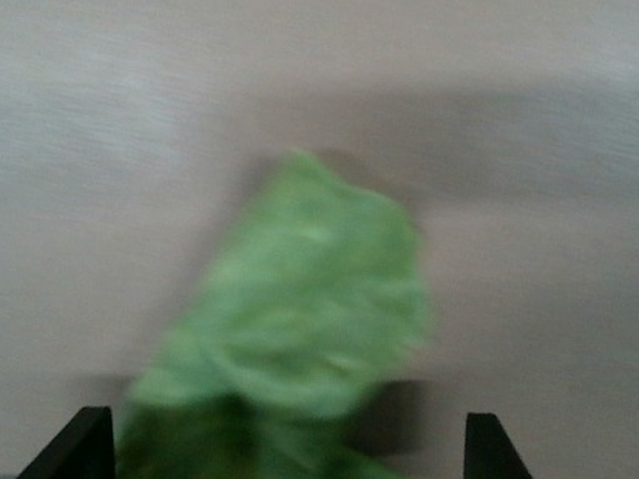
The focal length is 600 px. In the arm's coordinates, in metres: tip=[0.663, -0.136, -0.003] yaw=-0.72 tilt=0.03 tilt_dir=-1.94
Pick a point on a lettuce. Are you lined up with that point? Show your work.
Lettuce: at (294, 349)
Going straight down, the gripper lands at: (289, 441)
Gap right in the picture ~ 0.003 m
Gap up in the picture ~ 0.033 m
Picture right, in the arm's axes = (cos(yaw), sin(yaw)) = (cos(-0.72), sin(-0.72)) = (0.752, -0.659)
Picture up, in the arm's axes = (-sin(yaw), cos(yaw)) = (0.659, 0.752)
Move = gap right * picture right + gap up * picture up = 0.003 * (0.752, -0.659) + 0.033 * (0.659, 0.752) = (0.024, 0.023) m
New position = tip + move = (0.663, -0.136) + (0.024, 0.023) = (0.687, -0.113) m
Length of the move = sqrt(0.024**2 + 0.023**2) = 0.033 m
Lined up (within 0.02 m)? 0.033 >= 0.02, so no
